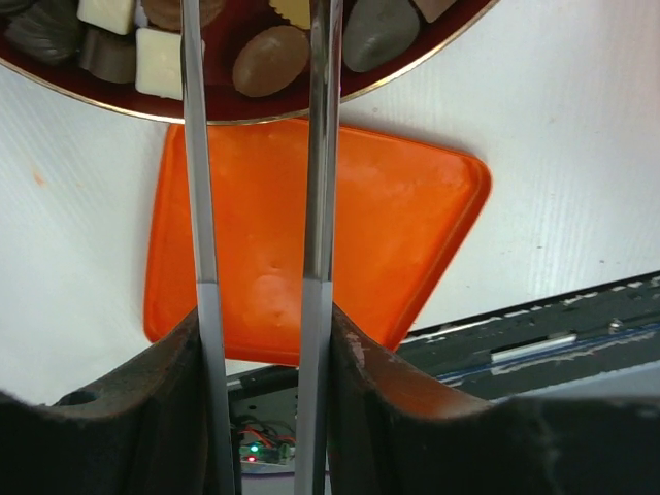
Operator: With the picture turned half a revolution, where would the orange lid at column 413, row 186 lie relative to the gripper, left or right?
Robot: left
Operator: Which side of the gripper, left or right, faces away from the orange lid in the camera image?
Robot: left
